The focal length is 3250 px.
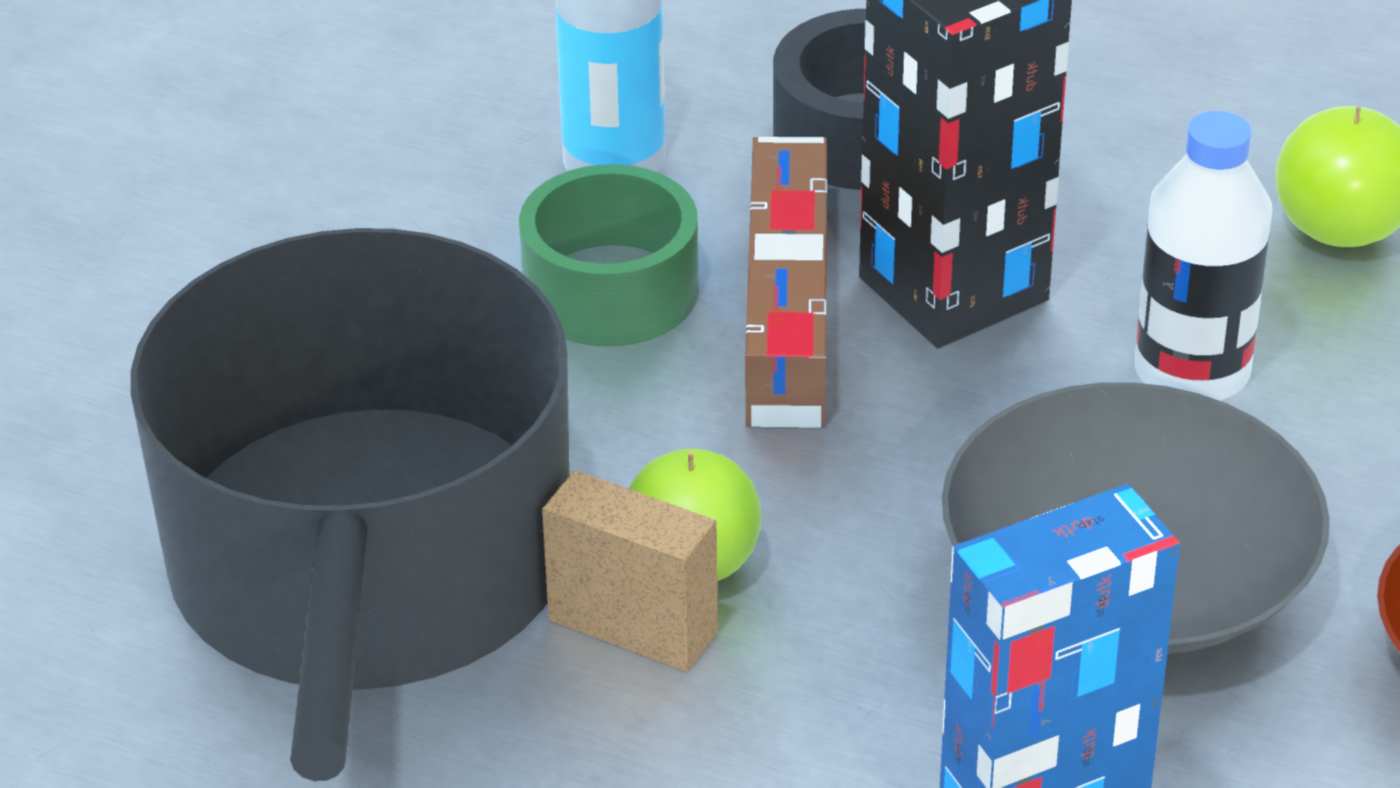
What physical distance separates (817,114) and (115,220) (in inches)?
15.12

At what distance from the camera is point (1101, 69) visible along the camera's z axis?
1.856 meters

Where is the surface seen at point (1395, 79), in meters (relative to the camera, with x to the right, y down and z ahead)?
(0.395, -0.179, 1.846)

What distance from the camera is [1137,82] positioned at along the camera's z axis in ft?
6.058

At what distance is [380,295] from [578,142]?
0.217m

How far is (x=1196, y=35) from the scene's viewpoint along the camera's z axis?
1.881m

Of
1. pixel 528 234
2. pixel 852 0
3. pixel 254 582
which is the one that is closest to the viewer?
pixel 254 582

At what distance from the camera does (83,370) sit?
1666 mm

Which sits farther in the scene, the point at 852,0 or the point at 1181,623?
the point at 852,0

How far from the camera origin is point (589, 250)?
173.6 centimetres

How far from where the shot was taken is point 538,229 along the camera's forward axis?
169.4cm

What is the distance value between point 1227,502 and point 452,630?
0.380 metres

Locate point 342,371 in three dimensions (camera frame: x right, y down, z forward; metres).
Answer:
(-0.178, -0.011, 1.616)

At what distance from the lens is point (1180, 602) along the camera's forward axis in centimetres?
152.3

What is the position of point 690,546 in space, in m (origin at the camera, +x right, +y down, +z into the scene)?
(-0.004, 0.068, 1.456)

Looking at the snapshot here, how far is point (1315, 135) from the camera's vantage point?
1.698 metres

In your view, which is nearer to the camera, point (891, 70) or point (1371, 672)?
point (1371, 672)

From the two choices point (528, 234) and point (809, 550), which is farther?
point (528, 234)

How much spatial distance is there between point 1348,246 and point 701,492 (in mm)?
421

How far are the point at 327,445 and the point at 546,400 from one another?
0.127 meters

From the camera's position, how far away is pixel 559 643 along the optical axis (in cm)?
151.3

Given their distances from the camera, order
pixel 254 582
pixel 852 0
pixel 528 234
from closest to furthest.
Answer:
pixel 254 582, pixel 528 234, pixel 852 0

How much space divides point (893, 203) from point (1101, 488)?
187mm
